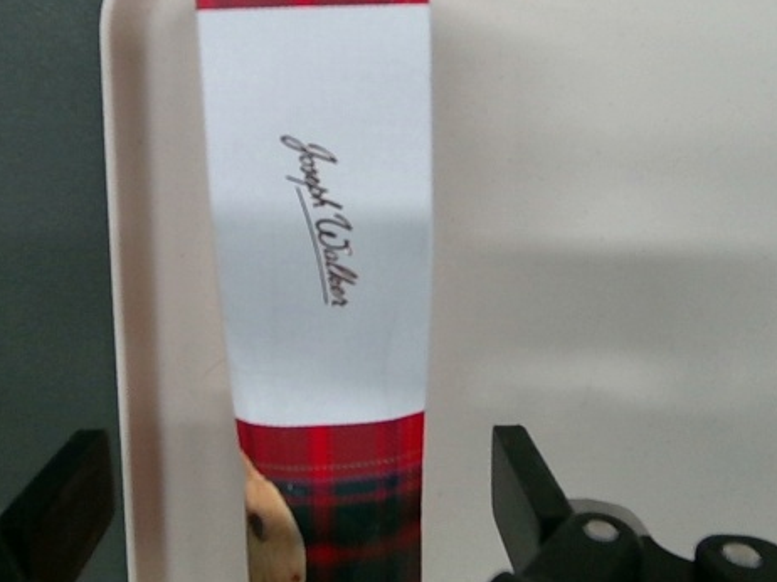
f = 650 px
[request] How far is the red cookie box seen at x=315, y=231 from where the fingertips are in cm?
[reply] Measured from the fingertips, the red cookie box seen at x=315, y=231 is 7.1 centimeters away.
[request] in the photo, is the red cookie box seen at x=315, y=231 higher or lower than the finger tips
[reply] In the photo, the red cookie box seen at x=315, y=231 appears higher than the finger tips.
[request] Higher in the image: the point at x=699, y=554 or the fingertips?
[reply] The fingertips are higher in the image.
